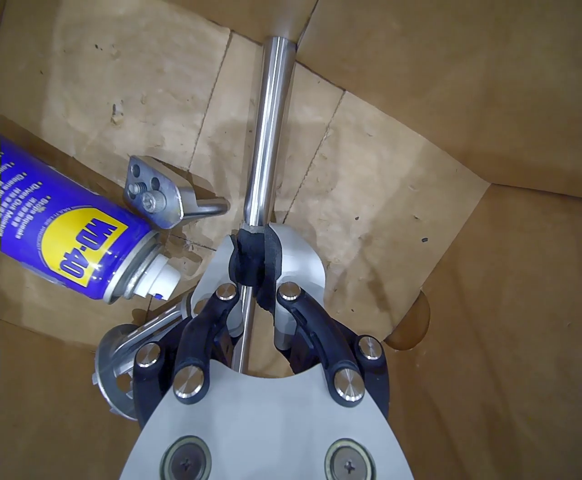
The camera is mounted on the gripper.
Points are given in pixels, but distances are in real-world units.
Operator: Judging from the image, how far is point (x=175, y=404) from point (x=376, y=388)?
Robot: 7.4 centimeters
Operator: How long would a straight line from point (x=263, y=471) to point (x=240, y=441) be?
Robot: 1.0 centimeters
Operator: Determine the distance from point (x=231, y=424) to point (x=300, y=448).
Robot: 2.3 centimeters
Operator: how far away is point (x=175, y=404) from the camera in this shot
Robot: 6.9 centimeters
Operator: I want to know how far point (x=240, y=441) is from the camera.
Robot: 6.5 centimeters
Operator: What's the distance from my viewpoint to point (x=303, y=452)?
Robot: 6.4 centimeters
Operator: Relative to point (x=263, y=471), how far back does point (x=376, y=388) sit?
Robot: 2.3 centimeters
